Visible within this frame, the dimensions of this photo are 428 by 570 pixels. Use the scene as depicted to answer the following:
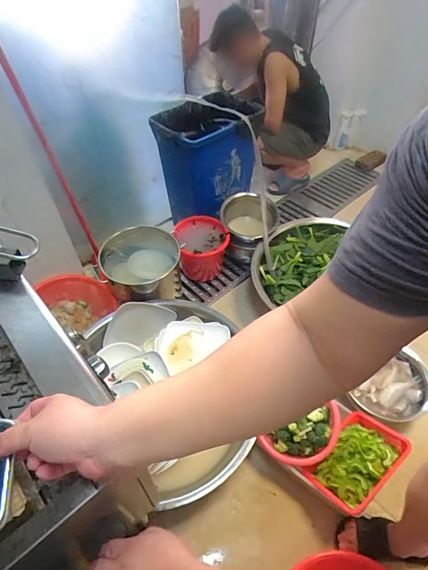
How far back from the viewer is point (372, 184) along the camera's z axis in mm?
2274

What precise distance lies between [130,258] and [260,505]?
99.0cm

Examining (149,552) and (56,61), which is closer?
(149,552)

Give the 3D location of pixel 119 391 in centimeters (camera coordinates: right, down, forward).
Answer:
(-28.7, 32.3, 105.5)

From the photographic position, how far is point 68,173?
141.2cm

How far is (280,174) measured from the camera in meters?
2.110

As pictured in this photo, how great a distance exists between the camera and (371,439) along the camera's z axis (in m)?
1.047

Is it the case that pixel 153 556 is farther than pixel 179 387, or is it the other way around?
pixel 153 556

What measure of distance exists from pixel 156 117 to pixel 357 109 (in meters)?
1.650

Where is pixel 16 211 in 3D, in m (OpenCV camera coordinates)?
(-0.677, -0.251, 1.189)

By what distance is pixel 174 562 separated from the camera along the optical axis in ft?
1.312

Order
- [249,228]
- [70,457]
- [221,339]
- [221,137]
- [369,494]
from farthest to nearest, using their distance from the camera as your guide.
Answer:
[249,228] > [221,137] > [221,339] > [369,494] > [70,457]

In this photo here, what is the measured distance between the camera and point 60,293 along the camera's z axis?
1.413 meters

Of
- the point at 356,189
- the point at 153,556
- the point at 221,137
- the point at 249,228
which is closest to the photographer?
the point at 153,556

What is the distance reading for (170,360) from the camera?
1.180 meters

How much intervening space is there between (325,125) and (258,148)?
2.266 ft

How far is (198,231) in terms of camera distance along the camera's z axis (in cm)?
156.3

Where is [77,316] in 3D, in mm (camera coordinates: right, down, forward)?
(-569, 133, 1442)

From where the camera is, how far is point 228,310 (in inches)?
60.57

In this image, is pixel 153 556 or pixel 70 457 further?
pixel 153 556

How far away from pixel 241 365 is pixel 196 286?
50.69 inches

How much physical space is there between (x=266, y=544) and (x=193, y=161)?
1.369 m

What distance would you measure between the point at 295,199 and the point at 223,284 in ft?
2.927
